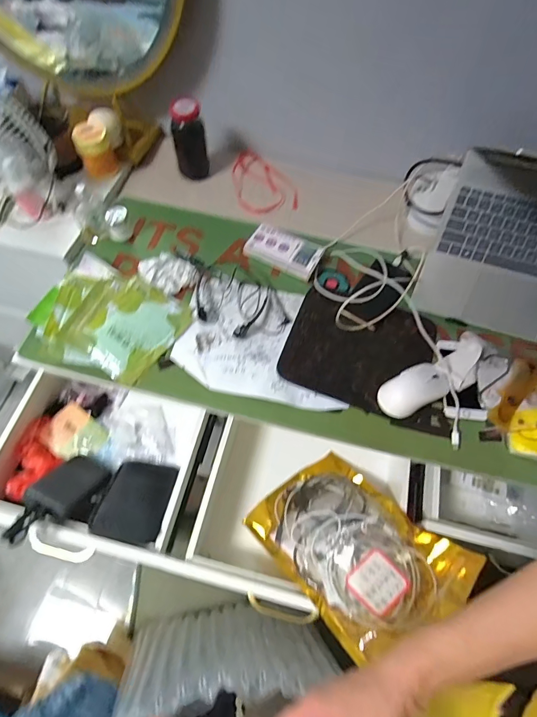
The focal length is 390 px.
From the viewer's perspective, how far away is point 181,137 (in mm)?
811

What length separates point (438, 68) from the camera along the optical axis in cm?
49.5

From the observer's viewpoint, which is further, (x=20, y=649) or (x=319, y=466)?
(x=20, y=649)

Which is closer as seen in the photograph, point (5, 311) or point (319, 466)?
point (319, 466)

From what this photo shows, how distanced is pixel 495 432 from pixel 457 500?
155 millimetres

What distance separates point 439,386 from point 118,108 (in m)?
0.80

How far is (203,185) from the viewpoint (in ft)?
2.73

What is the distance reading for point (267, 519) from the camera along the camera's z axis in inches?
23.66

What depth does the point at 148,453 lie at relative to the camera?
666 mm

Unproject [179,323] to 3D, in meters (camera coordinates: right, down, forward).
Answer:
(-0.153, -0.061, 0.673)

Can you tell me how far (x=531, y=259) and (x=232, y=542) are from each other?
65.3cm

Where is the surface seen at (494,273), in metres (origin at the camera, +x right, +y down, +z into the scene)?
(0.368, -0.138, 0.633)

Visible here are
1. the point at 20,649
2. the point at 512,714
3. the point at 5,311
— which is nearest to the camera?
the point at 512,714

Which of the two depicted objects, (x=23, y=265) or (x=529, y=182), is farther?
(x=23, y=265)

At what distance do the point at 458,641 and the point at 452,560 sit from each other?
223mm

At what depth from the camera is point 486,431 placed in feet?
1.93

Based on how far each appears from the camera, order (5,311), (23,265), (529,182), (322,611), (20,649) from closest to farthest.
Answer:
(322,611) < (529,182) < (23,265) < (5,311) < (20,649)

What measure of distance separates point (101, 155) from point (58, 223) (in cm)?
16.4

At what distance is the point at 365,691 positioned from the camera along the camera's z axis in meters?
0.30

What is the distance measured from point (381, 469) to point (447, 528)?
145 millimetres

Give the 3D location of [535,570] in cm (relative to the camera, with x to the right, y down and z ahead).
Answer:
(21.3, 16.9, 31.1)

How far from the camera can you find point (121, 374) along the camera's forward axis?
2.002ft

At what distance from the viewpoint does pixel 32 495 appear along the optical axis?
53.9cm
